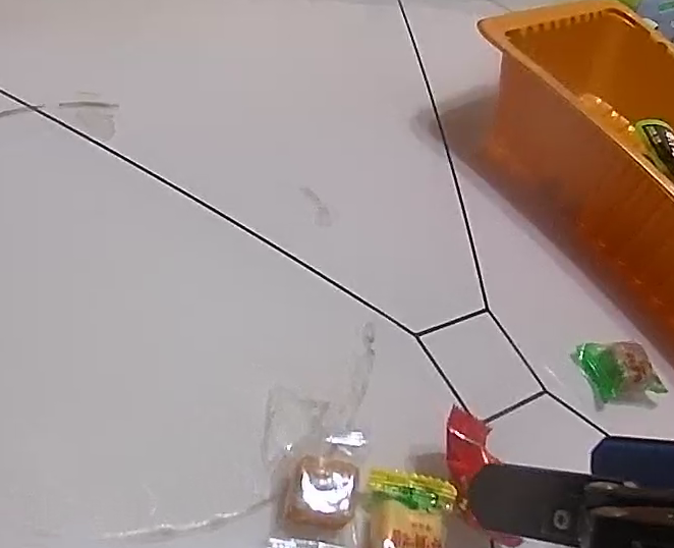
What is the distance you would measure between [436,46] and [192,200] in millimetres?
247

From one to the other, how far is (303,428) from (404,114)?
0.218m

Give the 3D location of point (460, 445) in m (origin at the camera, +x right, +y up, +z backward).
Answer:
(0.043, -0.057, -0.254)

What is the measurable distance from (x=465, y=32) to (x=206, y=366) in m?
0.359

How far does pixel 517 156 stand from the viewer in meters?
0.416

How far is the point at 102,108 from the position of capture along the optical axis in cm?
34.2

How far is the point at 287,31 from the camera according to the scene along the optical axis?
0.442m

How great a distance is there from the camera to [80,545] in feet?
0.683

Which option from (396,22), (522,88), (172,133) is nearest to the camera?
(172,133)

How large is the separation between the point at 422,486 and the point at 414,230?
0.139m

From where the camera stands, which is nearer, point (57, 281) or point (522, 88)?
point (57, 281)

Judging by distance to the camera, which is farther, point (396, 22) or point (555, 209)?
point (396, 22)

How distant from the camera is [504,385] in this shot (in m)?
0.312

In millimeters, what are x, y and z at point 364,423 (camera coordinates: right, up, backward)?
(11, -54, -274)

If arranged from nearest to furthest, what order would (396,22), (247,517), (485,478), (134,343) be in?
1. (485,478)
2. (247,517)
3. (134,343)
4. (396,22)

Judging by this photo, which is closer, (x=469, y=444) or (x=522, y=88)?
(x=469, y=444)

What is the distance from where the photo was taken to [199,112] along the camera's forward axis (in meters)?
0.362

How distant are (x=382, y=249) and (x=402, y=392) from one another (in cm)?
7.5

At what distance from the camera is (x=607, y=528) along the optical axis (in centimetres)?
15.6

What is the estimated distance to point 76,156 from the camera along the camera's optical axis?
31.6 centimetres

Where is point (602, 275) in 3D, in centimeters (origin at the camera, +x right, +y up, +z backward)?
(14.1, 0.3, -38.8)

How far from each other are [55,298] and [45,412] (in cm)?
4.8

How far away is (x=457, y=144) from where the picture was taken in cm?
41.9
